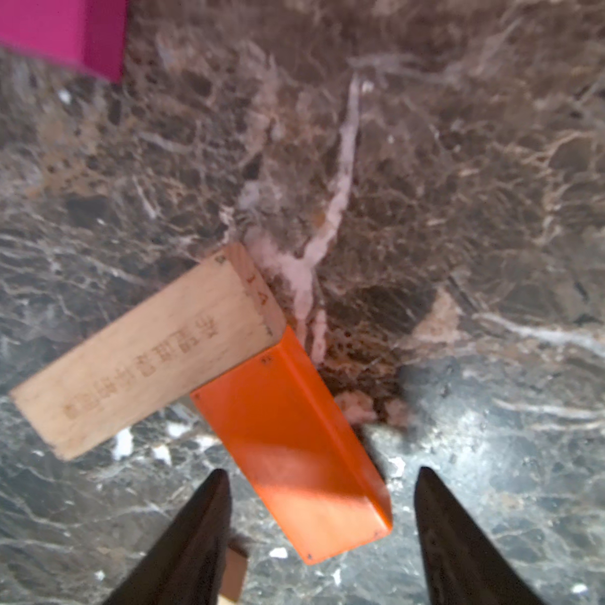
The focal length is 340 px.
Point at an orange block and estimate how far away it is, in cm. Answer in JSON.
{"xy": [267, 406], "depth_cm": 8.9}
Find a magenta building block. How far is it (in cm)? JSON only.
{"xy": [72, 32], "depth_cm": 6.9}
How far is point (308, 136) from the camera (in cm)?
8.4
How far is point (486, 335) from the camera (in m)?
0.09
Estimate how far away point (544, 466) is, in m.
0.10
